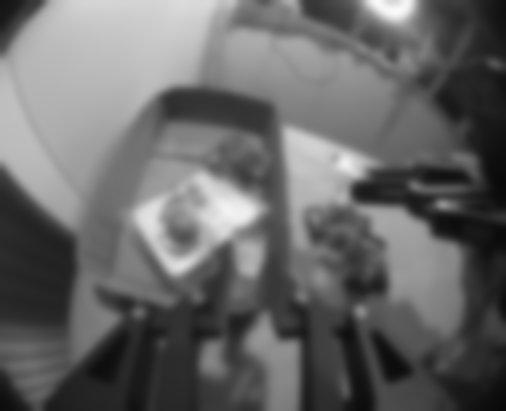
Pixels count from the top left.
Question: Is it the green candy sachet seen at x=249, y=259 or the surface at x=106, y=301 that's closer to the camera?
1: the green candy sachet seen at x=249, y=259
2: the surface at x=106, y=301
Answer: 1

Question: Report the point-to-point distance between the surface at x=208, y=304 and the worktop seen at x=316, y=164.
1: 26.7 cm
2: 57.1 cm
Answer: 1

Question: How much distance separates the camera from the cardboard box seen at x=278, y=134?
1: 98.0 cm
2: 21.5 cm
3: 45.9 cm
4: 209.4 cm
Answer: 2

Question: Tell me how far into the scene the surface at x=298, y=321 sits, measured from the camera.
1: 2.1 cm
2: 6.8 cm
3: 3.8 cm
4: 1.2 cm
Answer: 2

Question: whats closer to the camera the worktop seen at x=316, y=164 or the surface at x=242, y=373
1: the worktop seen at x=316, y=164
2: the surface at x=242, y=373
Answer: 2

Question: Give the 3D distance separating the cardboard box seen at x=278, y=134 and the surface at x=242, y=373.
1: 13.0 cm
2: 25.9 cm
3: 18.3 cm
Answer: 2

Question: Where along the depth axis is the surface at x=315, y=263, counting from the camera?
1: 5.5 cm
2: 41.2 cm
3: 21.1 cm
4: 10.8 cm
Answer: 3

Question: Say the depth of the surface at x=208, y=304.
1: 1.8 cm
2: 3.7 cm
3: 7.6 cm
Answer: 3

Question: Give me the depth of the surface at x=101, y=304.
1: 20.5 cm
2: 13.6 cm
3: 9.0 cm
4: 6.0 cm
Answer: 2

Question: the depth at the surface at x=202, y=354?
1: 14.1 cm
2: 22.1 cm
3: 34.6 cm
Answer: 1

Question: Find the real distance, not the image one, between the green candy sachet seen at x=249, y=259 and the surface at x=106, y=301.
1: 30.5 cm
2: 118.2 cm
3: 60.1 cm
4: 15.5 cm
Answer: 4

